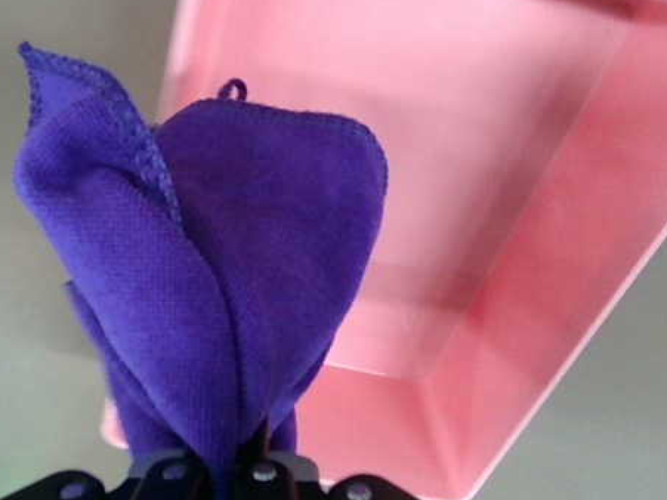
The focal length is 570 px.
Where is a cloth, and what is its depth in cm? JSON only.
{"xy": [206, 293], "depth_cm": 13.2}
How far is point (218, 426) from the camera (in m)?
0.12
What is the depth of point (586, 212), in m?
0.32
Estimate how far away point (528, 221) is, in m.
0.37
